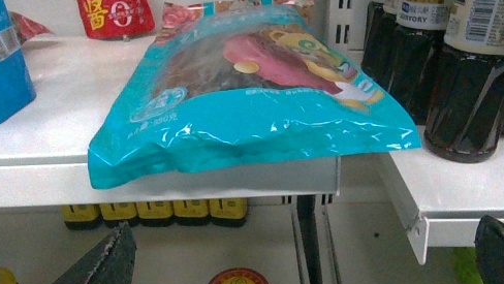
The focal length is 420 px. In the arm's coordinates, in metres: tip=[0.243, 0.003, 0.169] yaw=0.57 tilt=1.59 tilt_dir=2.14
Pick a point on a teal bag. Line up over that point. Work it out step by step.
Teal bag: pixel (256, 99)
Spot straight below the gripper: below the image
Error right in the image ≈ -0.014 m
Error up in the image ≈ 0.174 m
Image right, in the arm's axes = (cos(yaw), sin(yaw)) = (cos(0.57), sin(0.57)) = (0.842, 0.540)
Image up, in the arm's axes = (-sin(yaw), cos(yaw)) = (-0.540, 0.842)
Move = error right × image right + error up × image up = -0.014 × (0.842, 0.540) + 0.174 × (-0.540, 0.842) = (-0.106, 0.139) m
Target = tip + move = (0.243, 0.003) + (-0.106, 0.139) = (0.137, 0.142) m
Distance to move = √((-0.106)² + 0.139²) = 0.175 m
Lined up before the move (within 0.02 m)? 0.175 ≥ 0.02, so no
